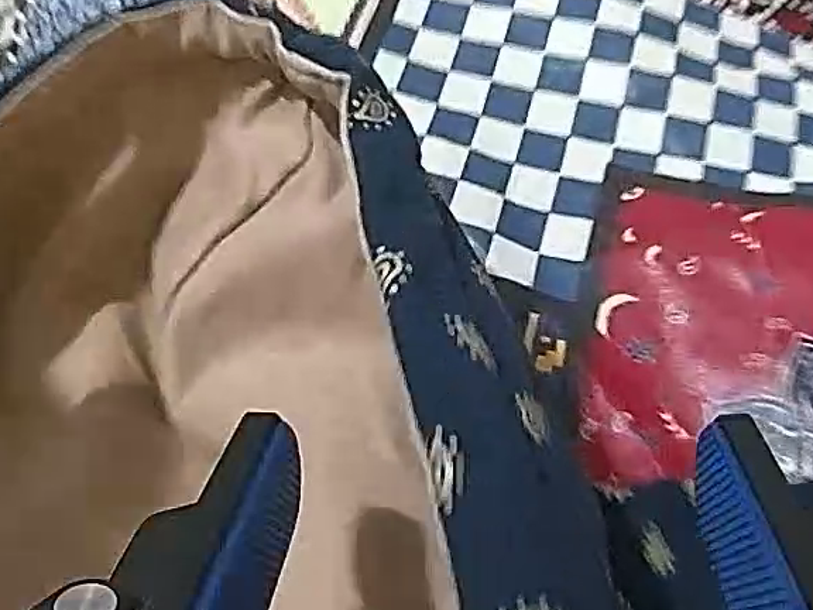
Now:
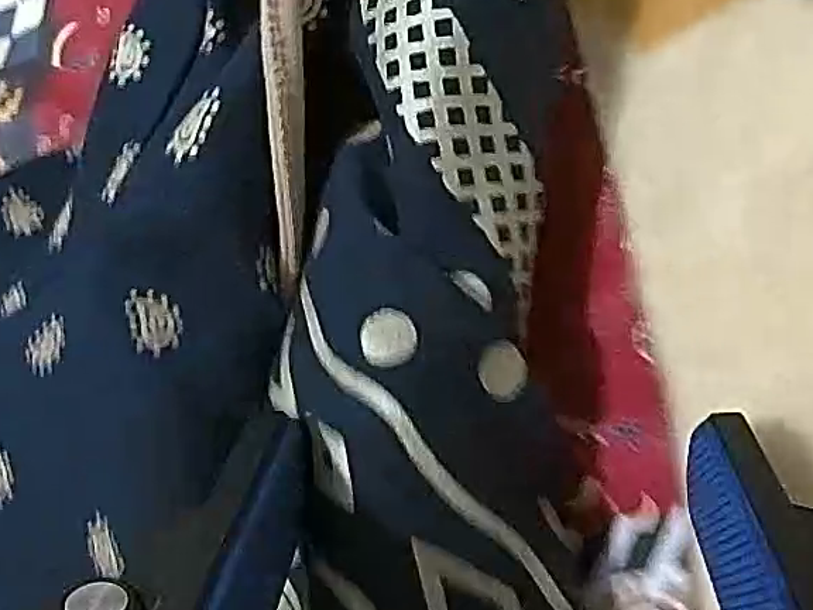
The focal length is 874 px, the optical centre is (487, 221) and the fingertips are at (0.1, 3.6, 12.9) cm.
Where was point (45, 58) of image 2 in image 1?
[588, 314]
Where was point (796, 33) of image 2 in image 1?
out of view
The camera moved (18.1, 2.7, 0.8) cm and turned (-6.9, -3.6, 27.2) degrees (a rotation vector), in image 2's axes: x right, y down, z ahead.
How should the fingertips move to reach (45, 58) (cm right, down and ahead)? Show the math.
Match in image 1: (588, 314)
Lens distortion: too large to triangulate
Depth by eye ≈ 23.9 cm
Right of the camera ≈ -13.5 cm
Down from the camera ≈ -5.0 cm
From the fingertips = (right, down, depth) - fingertips = (-13.5, -5.0, 23.9) - (0.1, 3.6, 12.9) = (-13.6, -8.6, 11.0) cm
If I closed now, would that point be between the fingertips? no
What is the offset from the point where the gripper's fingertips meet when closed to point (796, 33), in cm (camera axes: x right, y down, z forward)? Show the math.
Match in image 1: out of view, so can't triangulate
Depth by eye ≈ 14.0 cm
Right of the camera ≈ 5.3 cm
Down from the camera ≈ -3.2 cm
From the fingertips = (right, down, depth) - fingertips = (5.3, -3.2, 14.0) - (0.1, 3.6, 12.9) = (5.2, -6.8, 1.1) cm
If I closed now, would that point be between the fingertips? no
